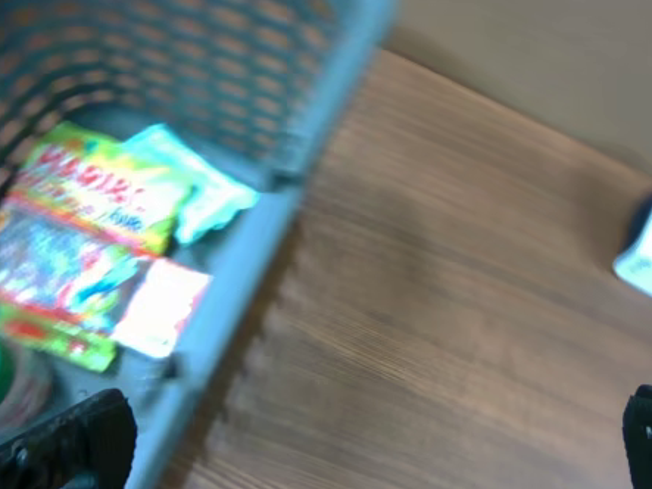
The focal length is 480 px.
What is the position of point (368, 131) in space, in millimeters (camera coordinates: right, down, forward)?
(52, -133, 565)

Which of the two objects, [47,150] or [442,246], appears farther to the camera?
[442,246]

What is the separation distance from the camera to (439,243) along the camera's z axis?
51.5cm

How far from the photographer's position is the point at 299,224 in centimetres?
50.9

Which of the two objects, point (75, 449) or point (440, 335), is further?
point (440, 335)

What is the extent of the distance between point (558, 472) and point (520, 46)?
1.502ft

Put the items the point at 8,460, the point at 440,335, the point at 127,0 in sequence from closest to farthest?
the point at 8,460 → the point at 127,0 → the point at 440,335

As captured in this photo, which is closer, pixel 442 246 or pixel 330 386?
pixel 330 386

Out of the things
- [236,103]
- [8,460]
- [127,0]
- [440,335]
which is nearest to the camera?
[8,460]

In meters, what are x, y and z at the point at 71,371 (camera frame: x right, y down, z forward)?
(-0.196, 0.099, 0.394)

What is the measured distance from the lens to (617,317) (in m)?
0.50

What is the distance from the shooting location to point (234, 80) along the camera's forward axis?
1.254 feet

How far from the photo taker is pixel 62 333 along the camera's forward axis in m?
0.39

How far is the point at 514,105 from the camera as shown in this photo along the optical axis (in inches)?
23.72

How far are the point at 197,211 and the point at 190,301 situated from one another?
3.20 inches

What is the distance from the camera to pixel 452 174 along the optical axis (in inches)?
21.78

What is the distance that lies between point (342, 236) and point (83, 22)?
0.29 m

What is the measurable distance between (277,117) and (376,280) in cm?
19.3

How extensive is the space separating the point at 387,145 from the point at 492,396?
0.990ft

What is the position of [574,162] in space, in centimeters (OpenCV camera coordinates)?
(31.9, -10.5, 57.8)

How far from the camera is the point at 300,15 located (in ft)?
0.97

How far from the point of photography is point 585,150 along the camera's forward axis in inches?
23.12

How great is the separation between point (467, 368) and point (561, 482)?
136mm
